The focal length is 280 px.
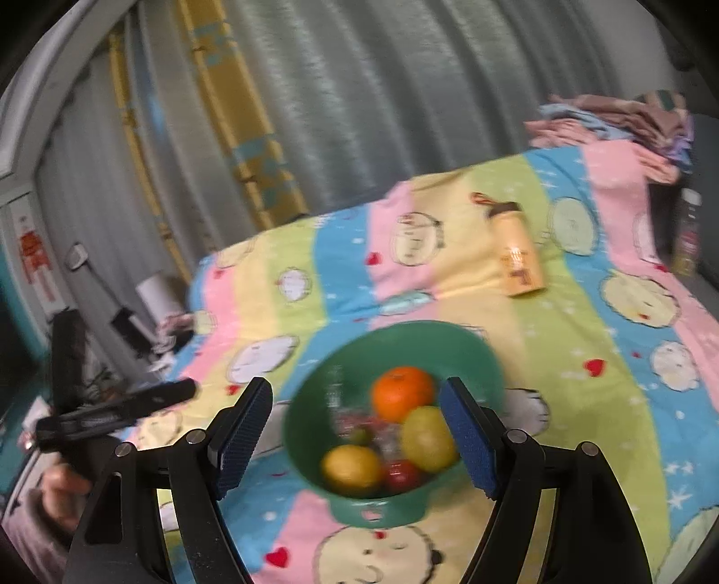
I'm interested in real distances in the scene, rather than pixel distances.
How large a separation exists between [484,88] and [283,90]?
0.690 meters

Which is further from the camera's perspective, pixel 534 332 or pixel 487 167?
pixel 487 167

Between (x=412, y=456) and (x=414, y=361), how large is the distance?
12.5 cm

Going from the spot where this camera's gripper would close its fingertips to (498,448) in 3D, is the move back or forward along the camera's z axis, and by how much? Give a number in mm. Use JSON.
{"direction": "back", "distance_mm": 61}

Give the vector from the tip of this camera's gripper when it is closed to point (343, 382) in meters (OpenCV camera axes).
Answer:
(-0.016, 0.050, 0.181)

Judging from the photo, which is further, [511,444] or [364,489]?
[364,489]

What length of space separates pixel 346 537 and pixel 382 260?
0.430 meters

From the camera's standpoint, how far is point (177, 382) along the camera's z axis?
18.1 cm

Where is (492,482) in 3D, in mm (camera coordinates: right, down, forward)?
(39, 50, 61)

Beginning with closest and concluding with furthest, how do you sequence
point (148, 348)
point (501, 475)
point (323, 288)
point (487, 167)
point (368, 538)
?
point (501, 475) < point (368, 538) < point (487, 167) < point (323, 288) < point (148, 348)

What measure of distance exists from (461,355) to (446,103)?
2.805ft

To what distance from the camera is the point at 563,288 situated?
0.347 metres

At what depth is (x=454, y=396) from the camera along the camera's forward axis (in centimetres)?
10.0

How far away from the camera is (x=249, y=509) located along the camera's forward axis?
0.774 ft

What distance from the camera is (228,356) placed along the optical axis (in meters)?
0.593

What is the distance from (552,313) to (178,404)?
43.9cm

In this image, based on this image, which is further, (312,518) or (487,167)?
(487,167)

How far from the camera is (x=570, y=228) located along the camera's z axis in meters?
0.366

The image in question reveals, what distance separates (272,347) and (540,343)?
19.11 inches

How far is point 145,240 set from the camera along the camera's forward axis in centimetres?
113.3

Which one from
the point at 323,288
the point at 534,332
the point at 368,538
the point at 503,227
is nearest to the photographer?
the point at 368,538

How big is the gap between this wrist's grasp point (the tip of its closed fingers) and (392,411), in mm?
157

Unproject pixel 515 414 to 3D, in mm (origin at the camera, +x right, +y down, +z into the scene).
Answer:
(154, 105, 224)

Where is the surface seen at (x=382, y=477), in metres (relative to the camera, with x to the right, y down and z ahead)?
(0.022, 0.149, 0.210)

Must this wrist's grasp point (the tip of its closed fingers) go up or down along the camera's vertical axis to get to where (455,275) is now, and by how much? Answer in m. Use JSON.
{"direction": "up", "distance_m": 0.093}

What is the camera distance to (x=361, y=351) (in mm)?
323

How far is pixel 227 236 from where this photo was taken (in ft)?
3.459
